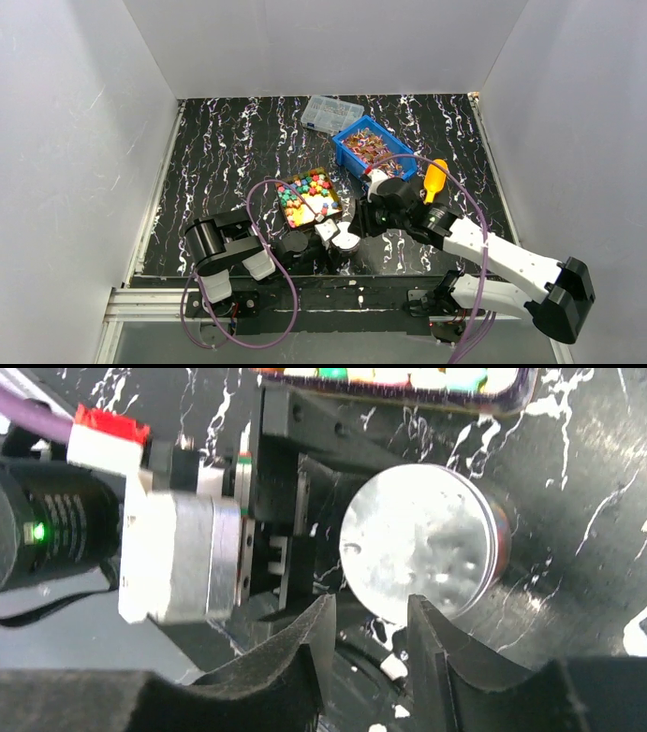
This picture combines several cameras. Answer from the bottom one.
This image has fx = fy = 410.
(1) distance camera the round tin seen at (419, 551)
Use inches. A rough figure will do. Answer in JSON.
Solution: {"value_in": 8}
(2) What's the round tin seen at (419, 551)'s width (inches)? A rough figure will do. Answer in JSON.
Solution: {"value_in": 3}
